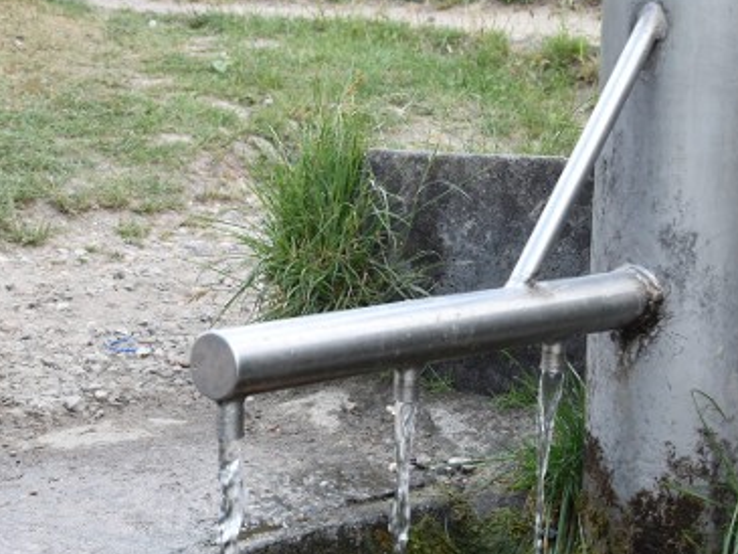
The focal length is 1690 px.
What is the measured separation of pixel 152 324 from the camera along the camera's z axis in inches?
172

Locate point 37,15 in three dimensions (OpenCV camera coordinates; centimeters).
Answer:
(-130, -103, 666)

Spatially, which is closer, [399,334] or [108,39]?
[399,334]

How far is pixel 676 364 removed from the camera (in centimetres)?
293

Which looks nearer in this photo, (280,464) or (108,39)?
(280,464)

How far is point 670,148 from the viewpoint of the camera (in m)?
2.85

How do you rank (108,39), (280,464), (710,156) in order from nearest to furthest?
(710,156), (280,464), (108,39)

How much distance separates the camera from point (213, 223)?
15.5 ft

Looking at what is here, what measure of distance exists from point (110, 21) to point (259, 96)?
114 cm

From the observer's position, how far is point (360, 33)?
265 inches

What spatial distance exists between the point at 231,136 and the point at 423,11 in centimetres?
189

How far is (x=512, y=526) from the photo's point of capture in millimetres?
3422

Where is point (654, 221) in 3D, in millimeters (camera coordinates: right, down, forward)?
(490, -96, 2893)

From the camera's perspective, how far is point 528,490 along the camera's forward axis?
134 inches

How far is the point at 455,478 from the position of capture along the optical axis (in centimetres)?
355

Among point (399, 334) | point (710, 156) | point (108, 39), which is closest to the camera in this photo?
point (399, 334)

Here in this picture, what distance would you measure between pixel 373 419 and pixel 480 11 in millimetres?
3619

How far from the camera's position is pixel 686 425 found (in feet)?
9.73

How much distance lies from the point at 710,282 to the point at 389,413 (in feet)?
3.84

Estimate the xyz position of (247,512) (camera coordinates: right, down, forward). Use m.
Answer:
(-0.24, 0.46, 3.29)

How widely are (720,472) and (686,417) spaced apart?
0.41 feet

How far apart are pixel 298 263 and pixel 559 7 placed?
3405mm

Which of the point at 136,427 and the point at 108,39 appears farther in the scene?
the point at 108,39
